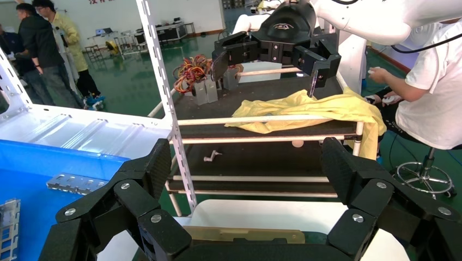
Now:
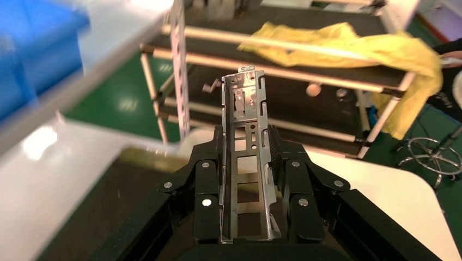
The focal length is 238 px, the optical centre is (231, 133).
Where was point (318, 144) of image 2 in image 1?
[311, 190]
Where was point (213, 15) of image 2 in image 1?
[201, 101]
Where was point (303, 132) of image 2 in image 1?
[296, 182]
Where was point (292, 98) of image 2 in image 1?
[280, 153]
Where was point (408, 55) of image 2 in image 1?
[351, 109]
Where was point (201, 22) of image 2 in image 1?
[192, 109]
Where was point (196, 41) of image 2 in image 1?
[192, 127]
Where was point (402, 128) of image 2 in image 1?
hidden
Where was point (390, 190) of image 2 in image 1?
hidden
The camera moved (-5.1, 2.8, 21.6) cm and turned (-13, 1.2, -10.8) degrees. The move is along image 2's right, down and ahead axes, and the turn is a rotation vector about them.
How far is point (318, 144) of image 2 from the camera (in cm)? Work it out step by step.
In image 1: (311, 190)
Lens distortion: small
Corrected for the turn = (311, 190) rotated by (13, -1.2, 10.8) degrees = (296, 148)
Parallax in x = 296 - 318 = -22 px
Pixels from centre = 296 - 231 = 65 px
Depth = (focal length * move right - pixels from centre * move ahead) / parallax = (238 * (-5.1) - 65 * 21.6) / (-22) = (-1213.8 - 1404) / (-22) = -2617.8 / (-22) = 119.0 cm
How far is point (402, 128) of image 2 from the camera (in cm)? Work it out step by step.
In image 1: hidden, so can't triangulate
Depth: about 104.1 cm
